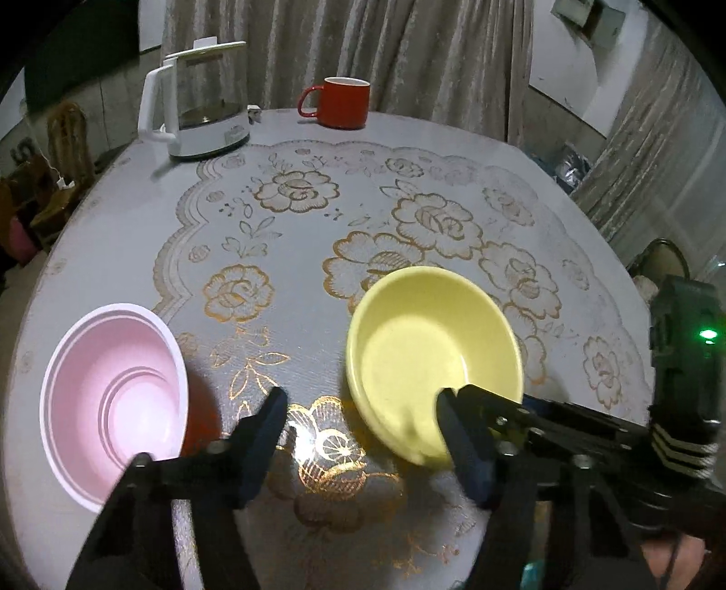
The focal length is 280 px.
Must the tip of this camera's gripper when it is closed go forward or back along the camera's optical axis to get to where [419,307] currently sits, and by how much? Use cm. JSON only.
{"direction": "forward", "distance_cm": 6.0}

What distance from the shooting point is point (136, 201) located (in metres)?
0.237

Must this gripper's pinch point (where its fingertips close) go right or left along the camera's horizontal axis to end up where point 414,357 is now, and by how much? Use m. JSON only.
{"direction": "right", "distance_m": 0.036}

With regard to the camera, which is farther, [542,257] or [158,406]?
[542,257]

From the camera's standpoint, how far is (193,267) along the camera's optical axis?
7.96 inches

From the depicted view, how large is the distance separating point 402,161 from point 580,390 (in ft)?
1.210

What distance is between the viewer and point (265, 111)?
1.368ft

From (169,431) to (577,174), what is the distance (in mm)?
2764

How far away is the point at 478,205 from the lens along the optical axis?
329 mm

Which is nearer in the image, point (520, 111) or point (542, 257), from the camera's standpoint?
point (542, 257)

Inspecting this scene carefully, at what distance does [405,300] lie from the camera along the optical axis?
0.184 metres

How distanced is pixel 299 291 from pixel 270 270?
0.032 meters

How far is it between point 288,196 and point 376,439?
0.246 meters

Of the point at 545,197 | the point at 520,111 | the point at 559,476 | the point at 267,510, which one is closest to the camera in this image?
the point at 559,476

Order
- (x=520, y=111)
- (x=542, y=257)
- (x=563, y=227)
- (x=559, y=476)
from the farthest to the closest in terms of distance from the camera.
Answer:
1. (x=520, y=111)
2. (x=563, y=227)
3. (x=542, y=257)
4. (x=559, y=476)

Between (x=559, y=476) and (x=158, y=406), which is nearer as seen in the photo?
(x=559, y=476)

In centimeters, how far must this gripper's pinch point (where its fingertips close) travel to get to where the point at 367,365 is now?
4.2

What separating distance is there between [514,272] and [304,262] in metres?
0.219

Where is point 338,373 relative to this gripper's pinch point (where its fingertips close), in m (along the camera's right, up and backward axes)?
(-0.014, -0.003, -0.048)

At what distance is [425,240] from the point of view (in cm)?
26.6

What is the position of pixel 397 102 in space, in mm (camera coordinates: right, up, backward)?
(215, 1251, -1267)

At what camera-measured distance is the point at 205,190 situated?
0.258 metres

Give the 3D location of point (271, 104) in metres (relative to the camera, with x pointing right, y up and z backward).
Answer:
(-0.482, 1.142, -1.121)

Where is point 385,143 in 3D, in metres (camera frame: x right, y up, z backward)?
(0.039, 0.278, -0.386)

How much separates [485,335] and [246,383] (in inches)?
6.35

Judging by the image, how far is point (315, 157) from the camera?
1.064 ft

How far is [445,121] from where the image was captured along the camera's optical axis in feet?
4.291
